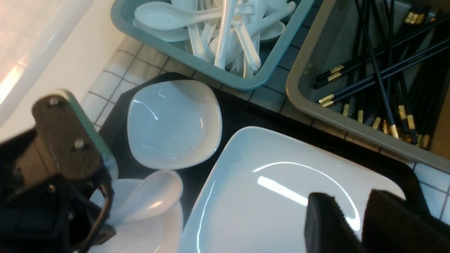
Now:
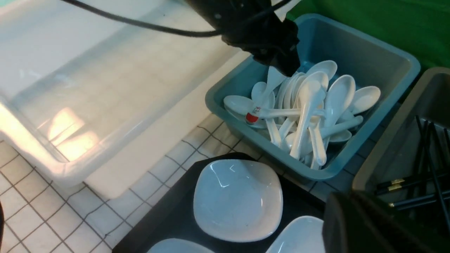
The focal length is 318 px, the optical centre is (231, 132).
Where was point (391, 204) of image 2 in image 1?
[331, 95]
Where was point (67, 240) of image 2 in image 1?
hidden
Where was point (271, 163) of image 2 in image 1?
[205, 78]
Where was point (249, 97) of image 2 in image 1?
[168, 1]
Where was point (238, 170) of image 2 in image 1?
[169, 94]
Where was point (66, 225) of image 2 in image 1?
hidden
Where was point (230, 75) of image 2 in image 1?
out of view
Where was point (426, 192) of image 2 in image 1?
[366, 74]
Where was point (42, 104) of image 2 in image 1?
out of view
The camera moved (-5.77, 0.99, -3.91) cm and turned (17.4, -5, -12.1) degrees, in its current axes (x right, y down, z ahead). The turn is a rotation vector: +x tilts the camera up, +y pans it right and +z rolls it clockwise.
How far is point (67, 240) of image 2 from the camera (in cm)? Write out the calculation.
Same point in image 1: hidden, so can't triangulate
Depth by eye ≈ 46.2 cm
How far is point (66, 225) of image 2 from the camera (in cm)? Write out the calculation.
Same point in image 1: hidden, so can't triangulate
Depth by eye ≈ 47.5 cm
